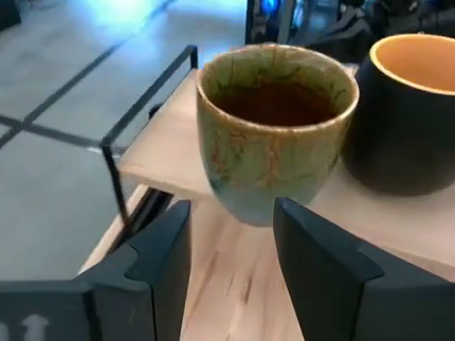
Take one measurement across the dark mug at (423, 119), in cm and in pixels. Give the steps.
Real size ≈ 12.3 cm
Edge pixels: (404, 195), (444, 37)
Size in the image = √((444 - 404)² + (195 - 37)²) = 163 px
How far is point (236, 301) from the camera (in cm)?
36.9
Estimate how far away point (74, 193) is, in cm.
155.1
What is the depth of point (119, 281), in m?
0.06
